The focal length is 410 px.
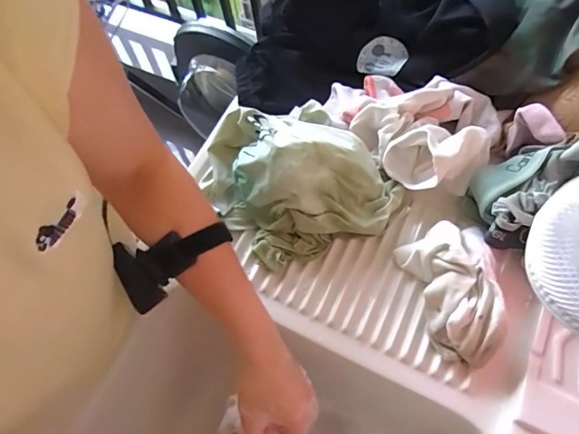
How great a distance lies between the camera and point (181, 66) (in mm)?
1226

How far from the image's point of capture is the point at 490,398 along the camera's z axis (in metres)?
0.413

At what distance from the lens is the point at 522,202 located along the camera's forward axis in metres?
0.419

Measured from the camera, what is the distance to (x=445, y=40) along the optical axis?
0.500 m

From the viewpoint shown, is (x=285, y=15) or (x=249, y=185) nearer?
(x=249, y=185)

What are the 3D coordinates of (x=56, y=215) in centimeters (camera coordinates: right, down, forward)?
(-13.4, -0.1, 24.0)

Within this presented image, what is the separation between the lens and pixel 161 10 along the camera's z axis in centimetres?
158.0

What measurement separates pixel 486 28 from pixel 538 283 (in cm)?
33.3

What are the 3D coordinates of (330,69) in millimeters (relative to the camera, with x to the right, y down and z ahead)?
(59, -209, 581)

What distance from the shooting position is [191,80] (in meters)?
1.271

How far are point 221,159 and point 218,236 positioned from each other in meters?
0.145

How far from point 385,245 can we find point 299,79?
10.22 inches

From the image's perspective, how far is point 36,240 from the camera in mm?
235

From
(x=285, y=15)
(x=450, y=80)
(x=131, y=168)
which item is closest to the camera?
(x=131, y=168)

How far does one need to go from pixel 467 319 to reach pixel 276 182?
0.238 meters

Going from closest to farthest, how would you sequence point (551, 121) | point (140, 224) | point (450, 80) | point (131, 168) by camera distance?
point (131, 168) → point (140, 224) → point (551, 121) → point (450, 80)

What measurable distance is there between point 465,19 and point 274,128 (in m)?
0.252

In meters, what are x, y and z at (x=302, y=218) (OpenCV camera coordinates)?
(0.014, 0.001, 0.450)

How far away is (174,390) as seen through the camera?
21.78 inches

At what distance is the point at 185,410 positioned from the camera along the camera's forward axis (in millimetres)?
548

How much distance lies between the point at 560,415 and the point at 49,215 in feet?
1.527

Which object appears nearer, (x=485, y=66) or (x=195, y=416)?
(x=485, y=66)

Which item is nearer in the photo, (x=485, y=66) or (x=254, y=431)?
(x=254, y=431)
